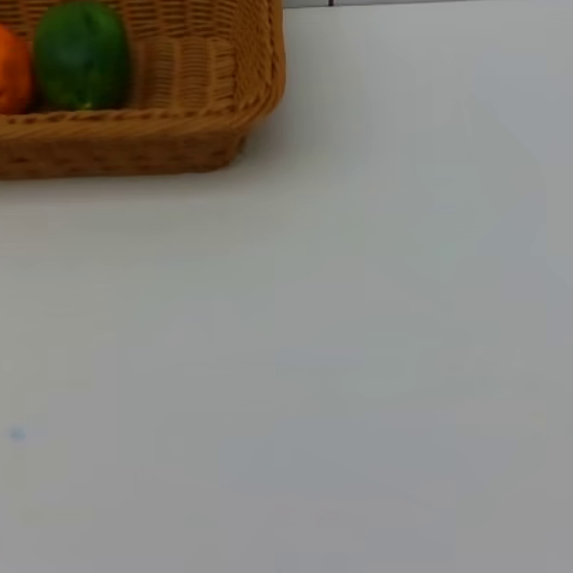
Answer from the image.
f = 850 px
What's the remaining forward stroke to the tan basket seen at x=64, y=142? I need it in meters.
0.387 meters
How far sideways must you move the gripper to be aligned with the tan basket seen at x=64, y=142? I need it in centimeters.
Left by 12.5 centimeters
